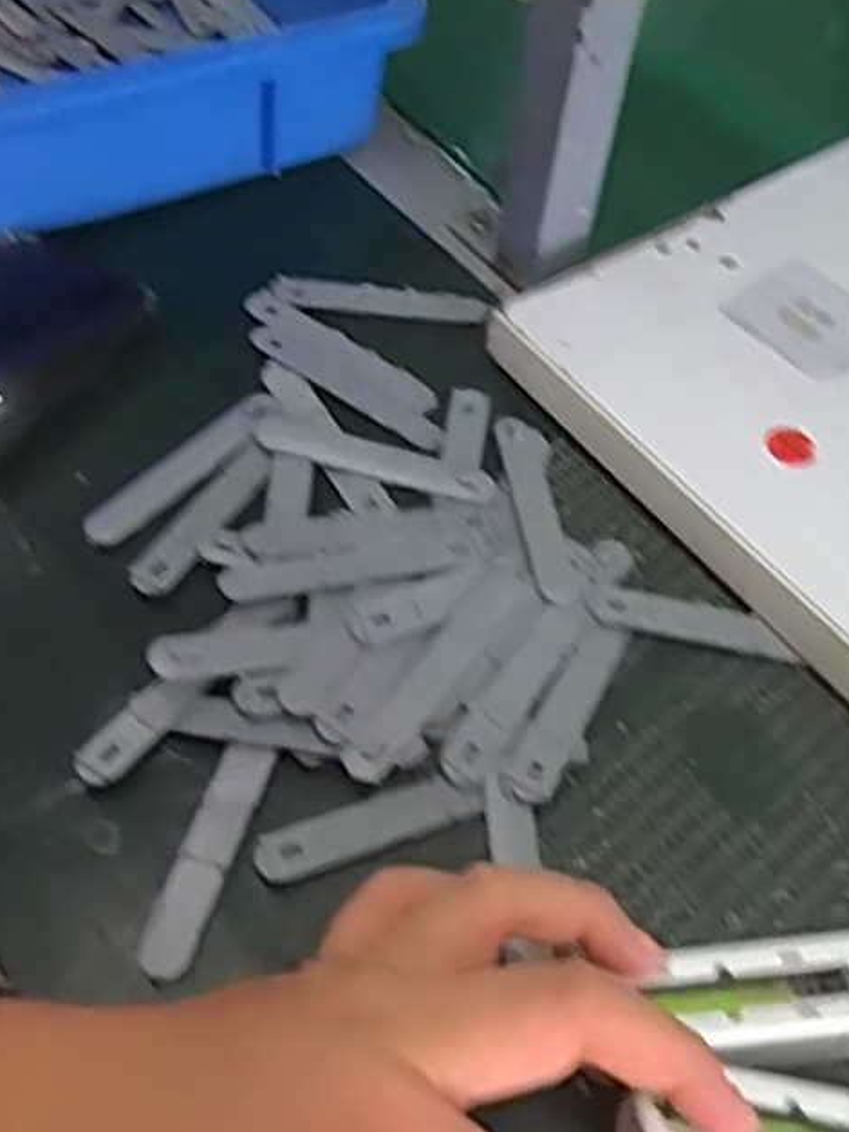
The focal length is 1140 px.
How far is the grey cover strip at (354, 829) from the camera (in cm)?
35.4
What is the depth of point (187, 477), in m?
0.443
